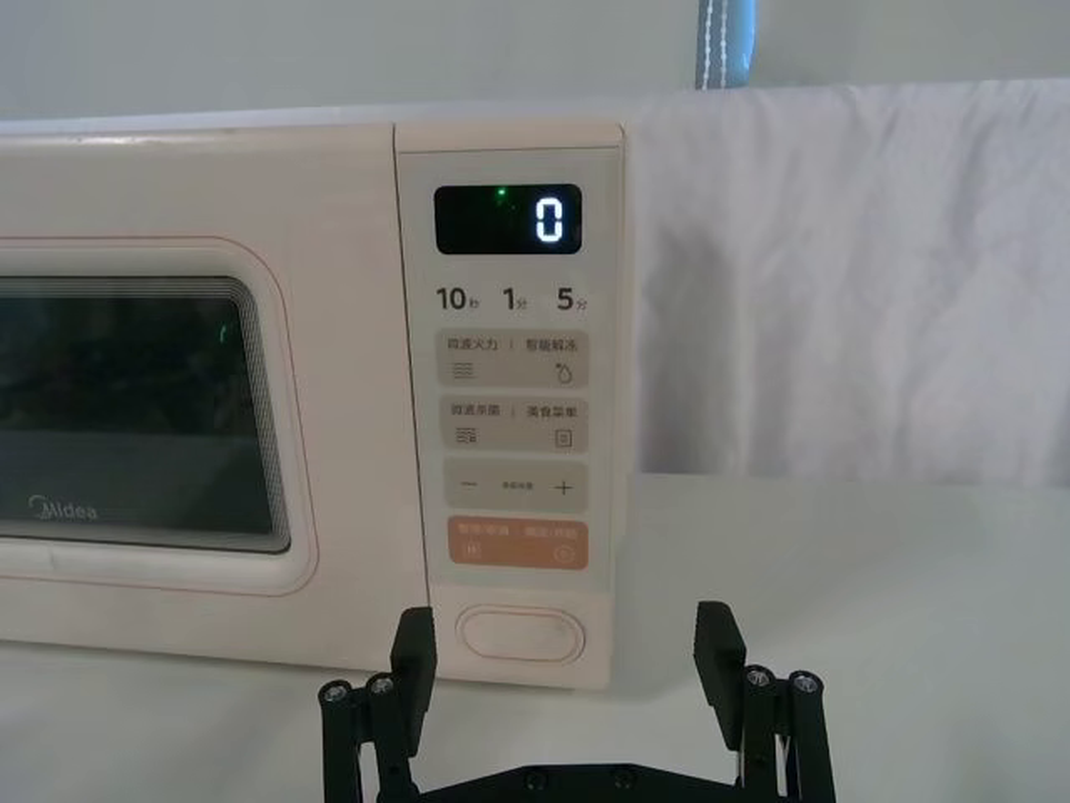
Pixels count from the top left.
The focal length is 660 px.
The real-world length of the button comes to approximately 5.7 cm.
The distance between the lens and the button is 29.5 cm.
